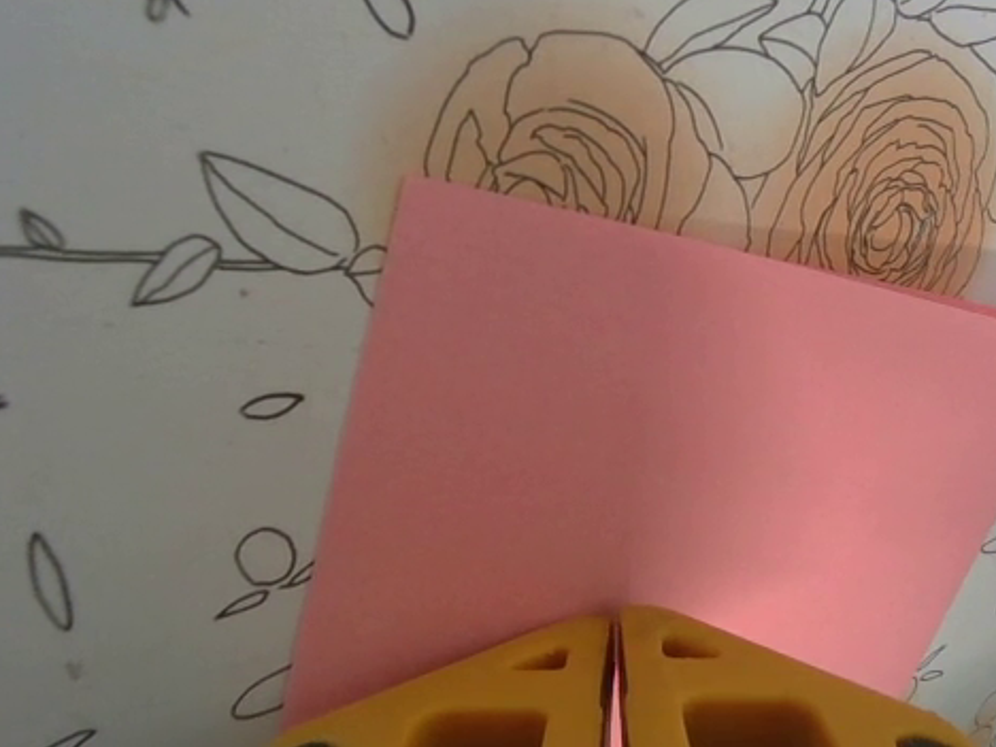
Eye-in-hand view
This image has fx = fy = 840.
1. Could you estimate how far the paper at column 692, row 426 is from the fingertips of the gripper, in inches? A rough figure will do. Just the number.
1
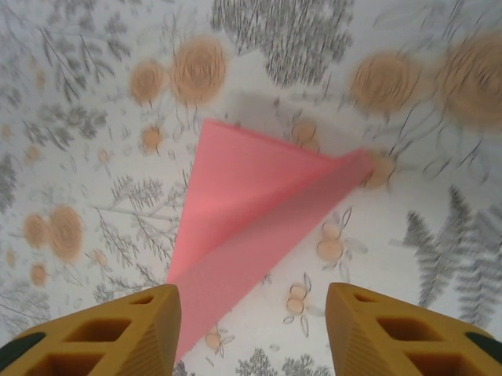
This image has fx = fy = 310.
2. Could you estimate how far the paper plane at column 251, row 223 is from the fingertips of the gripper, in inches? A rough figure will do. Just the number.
3
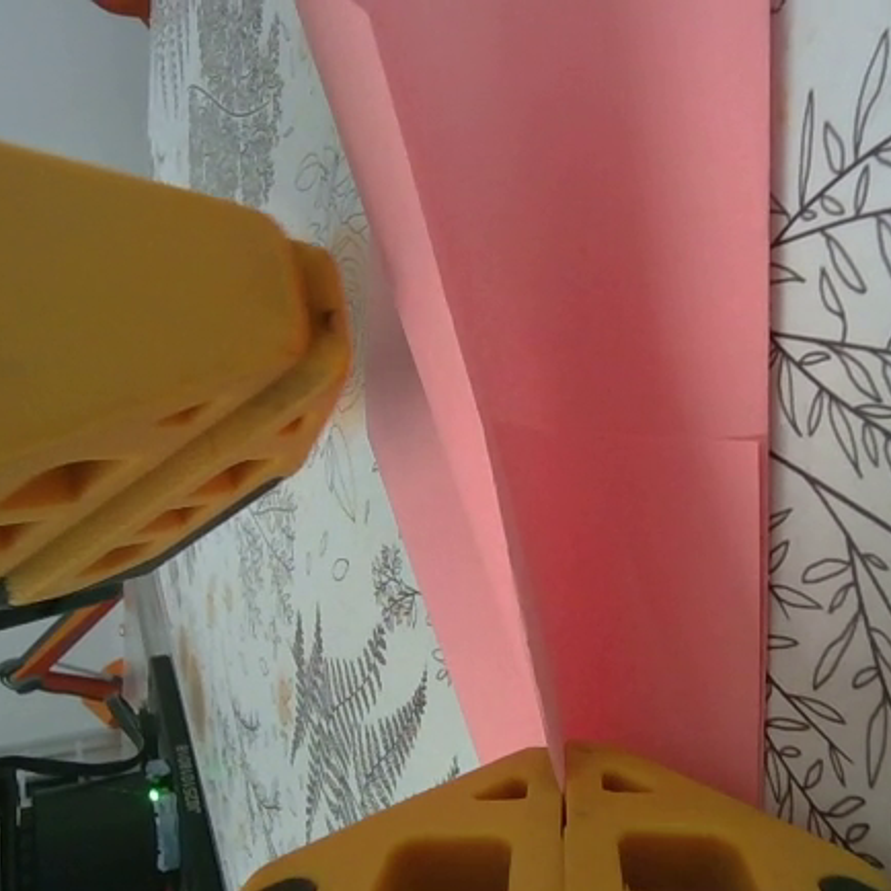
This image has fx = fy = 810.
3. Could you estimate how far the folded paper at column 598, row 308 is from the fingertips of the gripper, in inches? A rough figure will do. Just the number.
2
